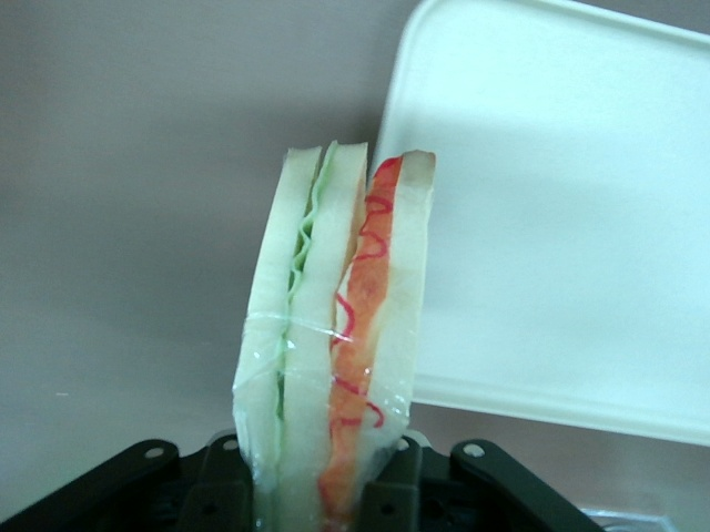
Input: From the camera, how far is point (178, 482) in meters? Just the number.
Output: 0.105
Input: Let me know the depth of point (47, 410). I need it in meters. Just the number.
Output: 0.348
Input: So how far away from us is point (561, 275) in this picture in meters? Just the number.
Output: 0.289
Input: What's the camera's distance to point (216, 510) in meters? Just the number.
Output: 0.085
